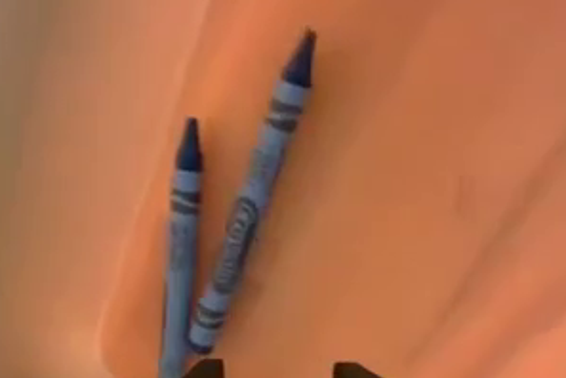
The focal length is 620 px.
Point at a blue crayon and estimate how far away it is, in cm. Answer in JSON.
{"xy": [292, 86], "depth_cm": 15.0}
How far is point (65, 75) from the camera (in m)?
0.135
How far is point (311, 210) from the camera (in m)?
0.164
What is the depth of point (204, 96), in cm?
16.7
